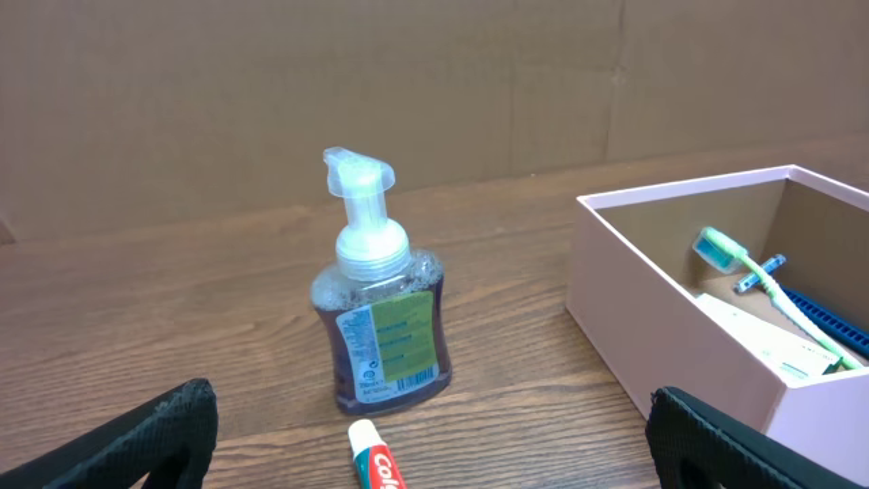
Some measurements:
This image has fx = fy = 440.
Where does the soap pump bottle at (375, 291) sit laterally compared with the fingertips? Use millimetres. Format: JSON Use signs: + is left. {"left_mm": 34}
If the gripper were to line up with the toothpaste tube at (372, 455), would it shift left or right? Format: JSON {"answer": "left"}
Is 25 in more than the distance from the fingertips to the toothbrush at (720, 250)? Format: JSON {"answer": true}
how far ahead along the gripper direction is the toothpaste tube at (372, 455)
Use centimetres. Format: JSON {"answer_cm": 10.0}
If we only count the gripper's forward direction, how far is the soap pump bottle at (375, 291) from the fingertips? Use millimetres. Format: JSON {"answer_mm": 144}
